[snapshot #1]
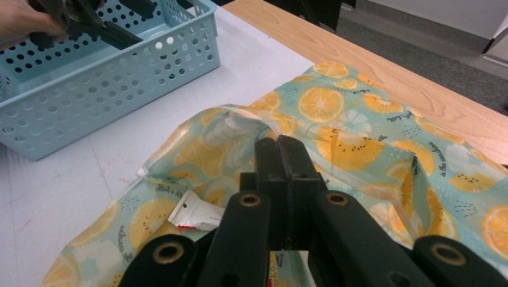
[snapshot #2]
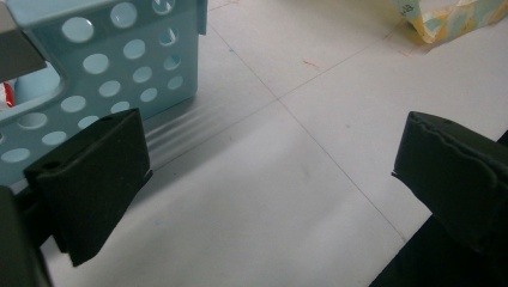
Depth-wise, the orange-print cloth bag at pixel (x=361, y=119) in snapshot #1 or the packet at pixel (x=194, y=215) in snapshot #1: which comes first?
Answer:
Pretty sure it's the packet.
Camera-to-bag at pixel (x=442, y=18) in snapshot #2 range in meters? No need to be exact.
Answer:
0.22 m from the camera.
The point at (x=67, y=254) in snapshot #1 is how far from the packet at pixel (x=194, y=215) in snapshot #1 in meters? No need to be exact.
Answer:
Around 0.10 m.
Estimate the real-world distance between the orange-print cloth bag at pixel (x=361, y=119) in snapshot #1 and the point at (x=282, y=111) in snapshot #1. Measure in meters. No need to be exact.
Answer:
I get 0.09 m.
